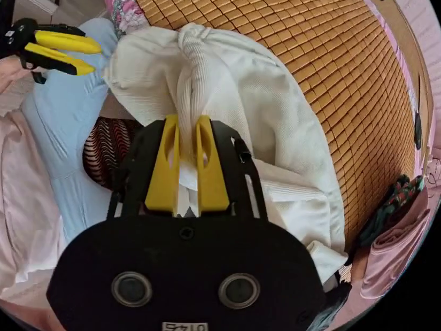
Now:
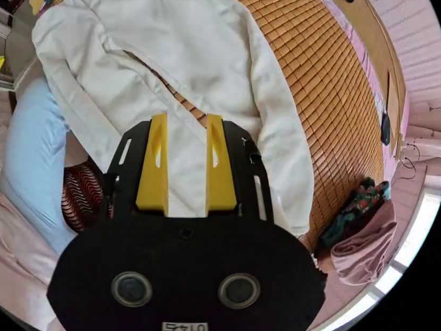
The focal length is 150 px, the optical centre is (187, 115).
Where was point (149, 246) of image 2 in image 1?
on the gripper
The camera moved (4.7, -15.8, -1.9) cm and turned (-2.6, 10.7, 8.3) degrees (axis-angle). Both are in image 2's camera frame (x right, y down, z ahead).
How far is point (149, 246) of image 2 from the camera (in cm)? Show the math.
Same point in image 1: it moves with the camera, so can't triangulate
Estimated depth ≈ 3.9 cm
